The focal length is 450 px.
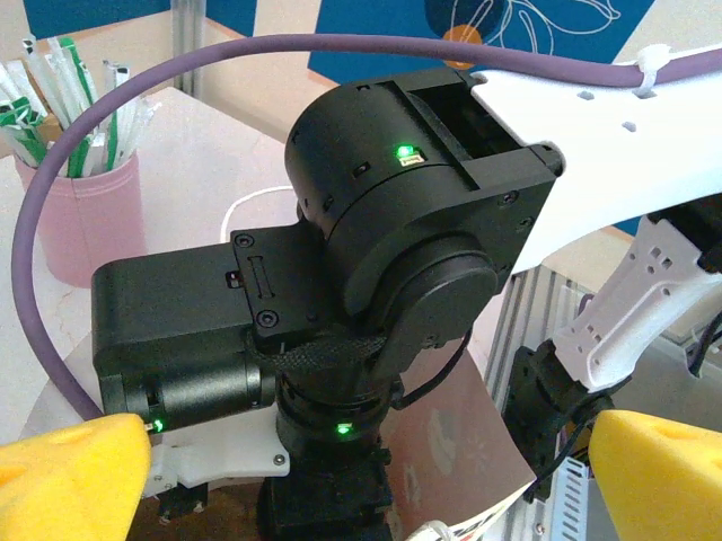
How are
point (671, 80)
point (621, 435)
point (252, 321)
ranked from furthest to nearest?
1. point (671, 80)
2. point (252, 321)
3. point (621, 435)

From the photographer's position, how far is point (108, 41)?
26.34 inches

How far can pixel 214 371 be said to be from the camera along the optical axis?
0.513ft

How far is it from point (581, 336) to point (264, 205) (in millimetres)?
471

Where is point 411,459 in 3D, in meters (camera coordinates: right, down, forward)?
(0.036, 0.139, 0.324)

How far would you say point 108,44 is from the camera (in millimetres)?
672

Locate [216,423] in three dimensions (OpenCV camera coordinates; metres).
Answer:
(-0.076, 0.080, 0.231)

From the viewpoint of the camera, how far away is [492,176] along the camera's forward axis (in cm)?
12.7

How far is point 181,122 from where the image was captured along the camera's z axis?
75.9 cm

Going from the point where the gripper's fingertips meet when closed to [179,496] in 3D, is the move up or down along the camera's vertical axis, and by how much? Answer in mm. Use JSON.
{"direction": "down", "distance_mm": 80}

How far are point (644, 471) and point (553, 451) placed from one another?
0.502 m

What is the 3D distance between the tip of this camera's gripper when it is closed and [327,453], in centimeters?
14.1

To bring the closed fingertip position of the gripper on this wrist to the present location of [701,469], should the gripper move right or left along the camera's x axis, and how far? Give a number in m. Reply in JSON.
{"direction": "right", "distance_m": 0.049}

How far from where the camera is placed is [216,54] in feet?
0.623

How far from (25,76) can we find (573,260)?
77.4 centimetres

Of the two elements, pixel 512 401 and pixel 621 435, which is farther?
pixel 512 401

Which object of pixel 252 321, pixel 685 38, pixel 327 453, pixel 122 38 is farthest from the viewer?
pixel 122 38

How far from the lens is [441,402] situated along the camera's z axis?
29.7cm

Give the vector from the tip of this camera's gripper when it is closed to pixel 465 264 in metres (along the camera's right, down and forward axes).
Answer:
(0.028, -0.036, 0.032)

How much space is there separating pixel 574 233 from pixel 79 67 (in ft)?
1.529

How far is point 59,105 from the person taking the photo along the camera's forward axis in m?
0.419

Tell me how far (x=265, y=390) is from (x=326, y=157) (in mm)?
90

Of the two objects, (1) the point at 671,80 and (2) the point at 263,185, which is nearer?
(1) the point at 671,80

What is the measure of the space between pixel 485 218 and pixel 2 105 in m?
0.386

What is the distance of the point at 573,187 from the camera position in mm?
142

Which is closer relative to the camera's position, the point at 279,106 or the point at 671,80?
the point at 671,80

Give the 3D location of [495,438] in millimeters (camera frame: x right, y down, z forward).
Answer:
(77, 98, 255)
